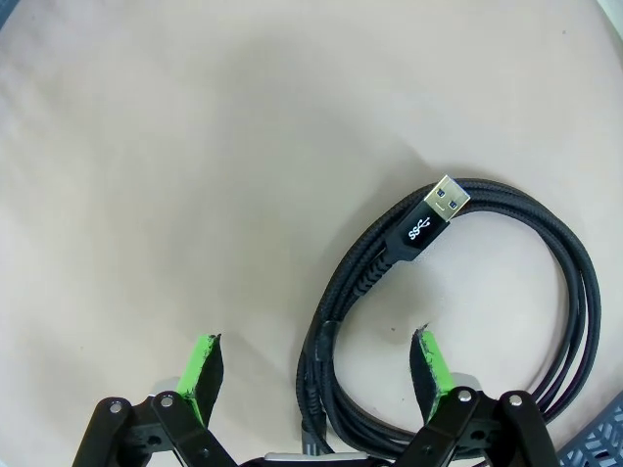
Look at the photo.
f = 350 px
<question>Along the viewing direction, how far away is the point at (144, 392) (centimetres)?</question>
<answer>About 16.6 cm from the camera.</answer>
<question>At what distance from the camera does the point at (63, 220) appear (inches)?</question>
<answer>5.6 in, roughly.</answer>
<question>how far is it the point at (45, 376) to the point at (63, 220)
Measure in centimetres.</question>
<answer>That's roughly 11.0 cm.</answer>
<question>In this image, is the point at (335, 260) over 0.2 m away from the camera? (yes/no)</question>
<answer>no</answer>
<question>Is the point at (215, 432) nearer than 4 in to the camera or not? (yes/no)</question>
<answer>no</answer>
